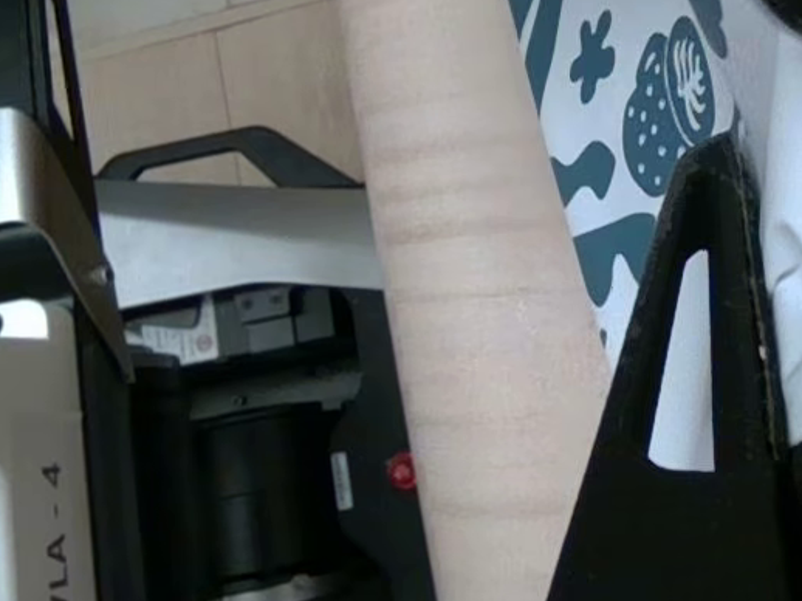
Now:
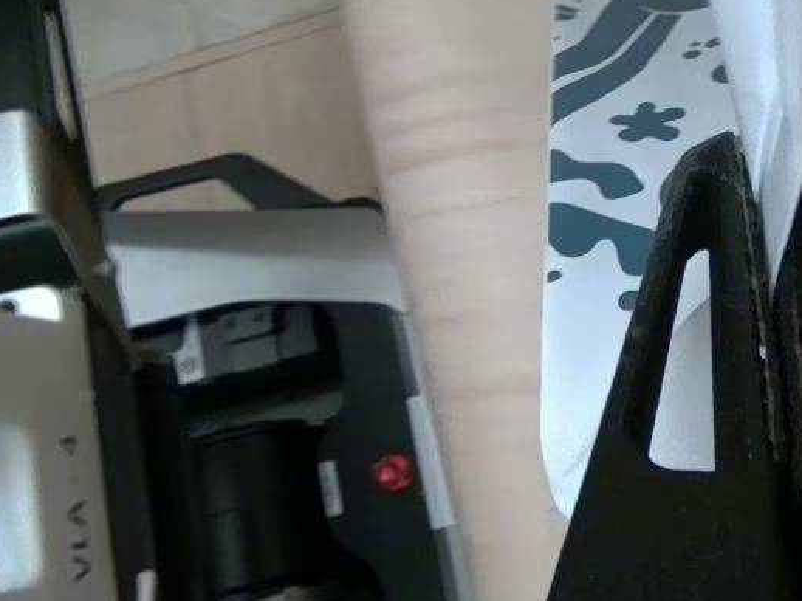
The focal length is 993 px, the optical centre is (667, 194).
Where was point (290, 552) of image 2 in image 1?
[300, 541]
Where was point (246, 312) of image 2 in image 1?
[263, 293]
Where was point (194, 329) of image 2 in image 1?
[210, 307]
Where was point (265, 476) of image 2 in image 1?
[277, 462]
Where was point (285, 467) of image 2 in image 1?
[298, 454]
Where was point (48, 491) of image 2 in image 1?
[24, 531]
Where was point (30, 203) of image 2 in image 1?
[18, 209]
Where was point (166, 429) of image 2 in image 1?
[164, 435]
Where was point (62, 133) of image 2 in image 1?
[58, 129]
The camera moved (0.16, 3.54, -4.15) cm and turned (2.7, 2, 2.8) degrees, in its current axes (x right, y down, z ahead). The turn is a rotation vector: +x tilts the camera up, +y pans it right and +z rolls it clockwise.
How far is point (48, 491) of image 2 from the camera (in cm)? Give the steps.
Match in image 1: (24, 531)
Lens distortion: too large to triangulate
Estimated depth ≈ 40.1 cm
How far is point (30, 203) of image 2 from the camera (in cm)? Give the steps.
Match in image 1: (18, 209)
Lens distortion: too large to triangulate
Estimated depth ≈ 45.0 cm
